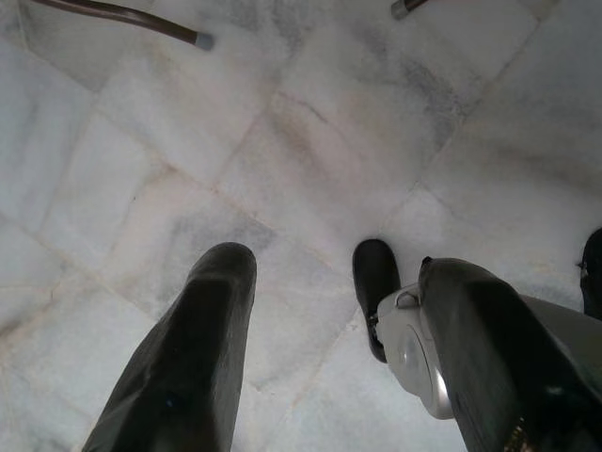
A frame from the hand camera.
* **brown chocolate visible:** nope
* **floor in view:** yep
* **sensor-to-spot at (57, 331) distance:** 71.0 centimetres
